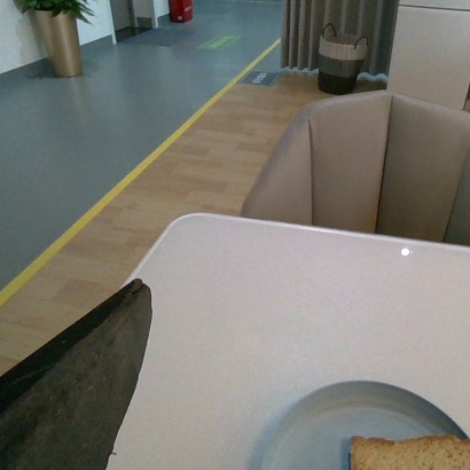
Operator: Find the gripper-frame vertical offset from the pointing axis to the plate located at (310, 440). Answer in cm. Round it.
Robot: Down 34cm
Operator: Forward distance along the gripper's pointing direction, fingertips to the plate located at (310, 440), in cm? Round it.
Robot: 18cm
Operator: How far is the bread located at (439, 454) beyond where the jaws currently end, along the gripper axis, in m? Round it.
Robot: 0.16m
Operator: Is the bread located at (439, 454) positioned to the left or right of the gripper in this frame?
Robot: Right
